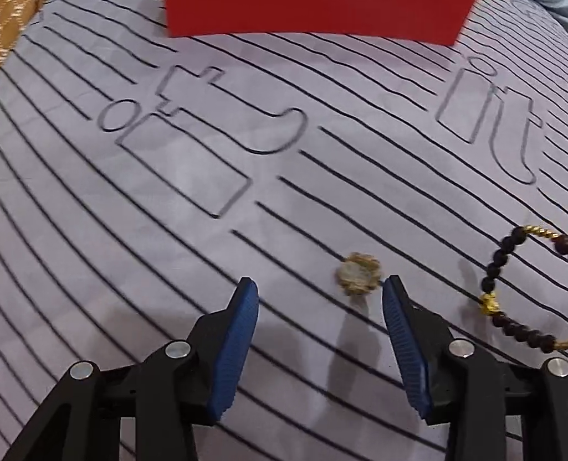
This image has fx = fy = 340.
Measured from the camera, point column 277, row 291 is 14.7 cm away.
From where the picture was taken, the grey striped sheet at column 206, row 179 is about 16.5 cm away.
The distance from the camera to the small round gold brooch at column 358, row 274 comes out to 14.6 cm.
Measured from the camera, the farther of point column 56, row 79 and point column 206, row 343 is point column 56, row 79.
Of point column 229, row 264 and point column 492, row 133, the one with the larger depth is point column 492, row 133.
